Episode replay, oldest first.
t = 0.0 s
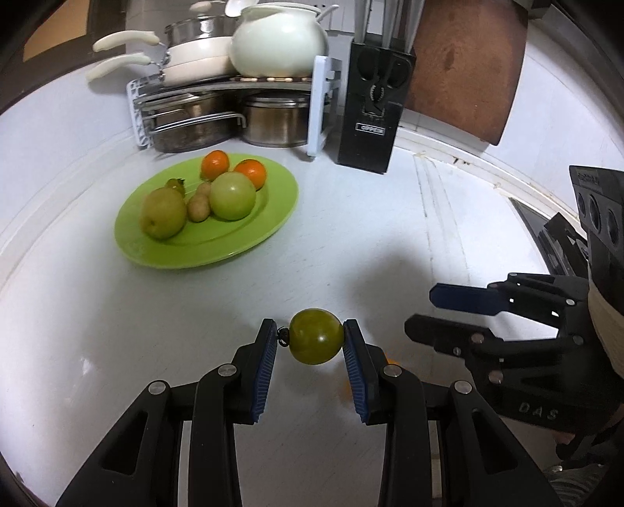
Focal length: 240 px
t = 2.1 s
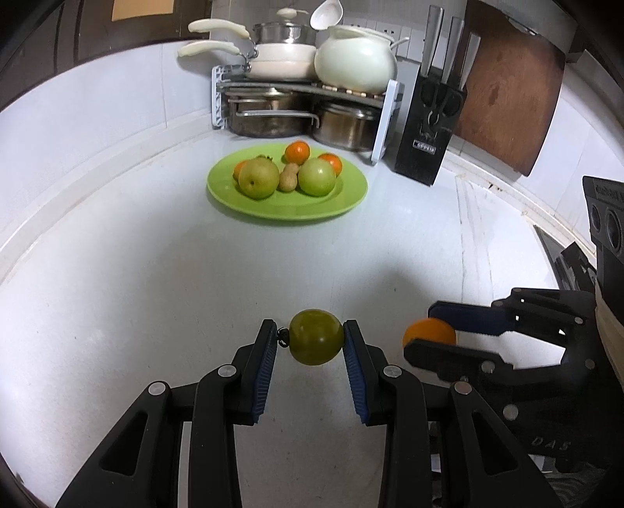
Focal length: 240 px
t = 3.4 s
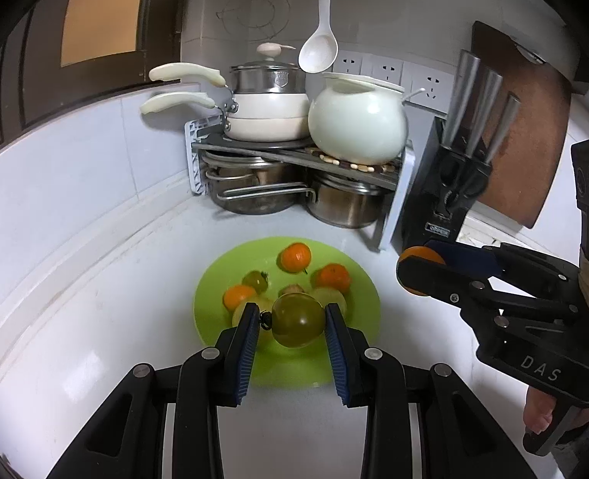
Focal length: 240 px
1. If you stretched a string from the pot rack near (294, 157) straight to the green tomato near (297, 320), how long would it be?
28.0 cm
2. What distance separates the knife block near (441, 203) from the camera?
29.8 cm
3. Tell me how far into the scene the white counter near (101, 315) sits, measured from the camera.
22.5 cm
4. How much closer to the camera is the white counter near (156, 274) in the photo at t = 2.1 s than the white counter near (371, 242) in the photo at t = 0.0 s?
4.1 cm
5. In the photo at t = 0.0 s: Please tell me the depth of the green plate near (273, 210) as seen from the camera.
23.5 cm
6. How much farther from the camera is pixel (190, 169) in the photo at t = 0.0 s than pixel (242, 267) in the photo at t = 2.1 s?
7.8 cm
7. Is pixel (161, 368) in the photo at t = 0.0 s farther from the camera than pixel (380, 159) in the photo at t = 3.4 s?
nope
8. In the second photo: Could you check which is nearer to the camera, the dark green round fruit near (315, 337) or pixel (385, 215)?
the dark green round fruit near (315, 337)
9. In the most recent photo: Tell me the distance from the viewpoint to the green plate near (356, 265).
31.5 cm
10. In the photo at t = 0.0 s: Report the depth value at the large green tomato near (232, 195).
21.4 cm
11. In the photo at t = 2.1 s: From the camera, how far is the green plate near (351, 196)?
29.2 cm
